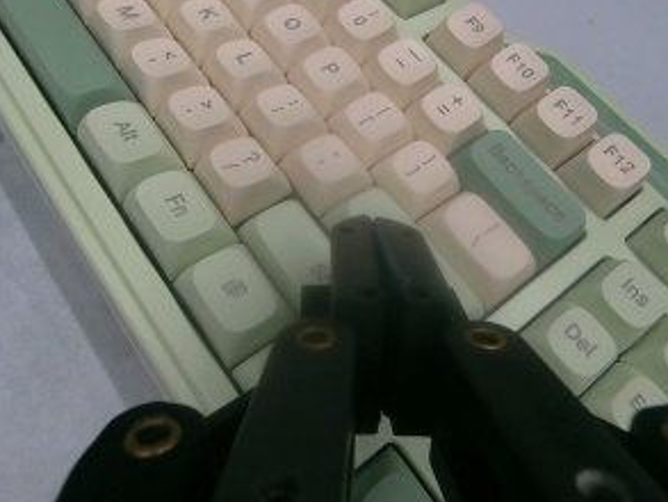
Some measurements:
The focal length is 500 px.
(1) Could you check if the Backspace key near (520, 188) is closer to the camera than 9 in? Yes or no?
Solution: yes
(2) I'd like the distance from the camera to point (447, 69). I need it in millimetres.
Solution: Somewhere near 147 mm.
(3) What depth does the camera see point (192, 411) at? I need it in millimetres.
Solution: Roughly 63 mm.
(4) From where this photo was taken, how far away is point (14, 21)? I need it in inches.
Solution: Roughly 5 in.
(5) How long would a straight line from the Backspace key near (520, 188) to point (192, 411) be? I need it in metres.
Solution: ~0.10 m
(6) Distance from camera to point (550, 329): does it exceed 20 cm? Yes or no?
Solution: no
